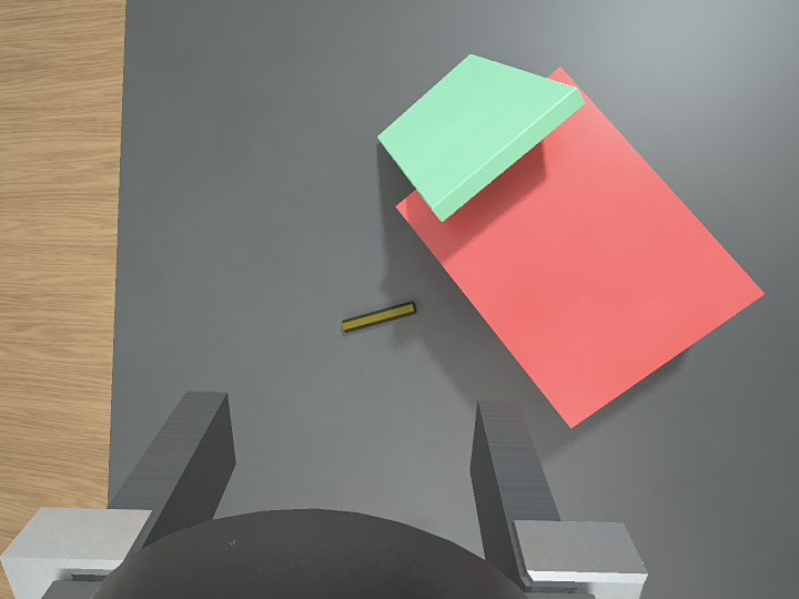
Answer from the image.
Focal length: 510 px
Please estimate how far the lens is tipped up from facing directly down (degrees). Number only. 13
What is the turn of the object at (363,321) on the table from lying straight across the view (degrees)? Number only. 15
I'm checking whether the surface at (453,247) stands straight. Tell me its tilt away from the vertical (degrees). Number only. 90
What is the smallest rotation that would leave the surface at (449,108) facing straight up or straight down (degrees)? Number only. 49
